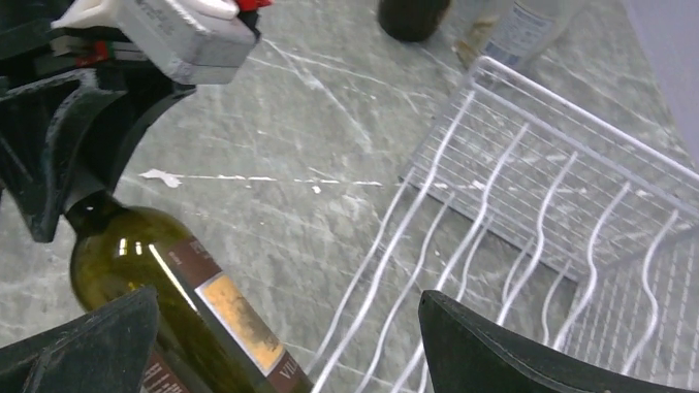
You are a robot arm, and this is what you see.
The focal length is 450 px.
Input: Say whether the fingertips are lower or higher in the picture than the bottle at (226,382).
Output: Higher
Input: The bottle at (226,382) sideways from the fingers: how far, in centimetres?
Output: Left: 3.4 centimetres
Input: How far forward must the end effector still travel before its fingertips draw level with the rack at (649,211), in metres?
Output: 0.145 metres
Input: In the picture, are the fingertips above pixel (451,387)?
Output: Yes
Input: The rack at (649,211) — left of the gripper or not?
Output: No
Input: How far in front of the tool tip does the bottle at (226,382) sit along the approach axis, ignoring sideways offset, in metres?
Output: 0.012 metres
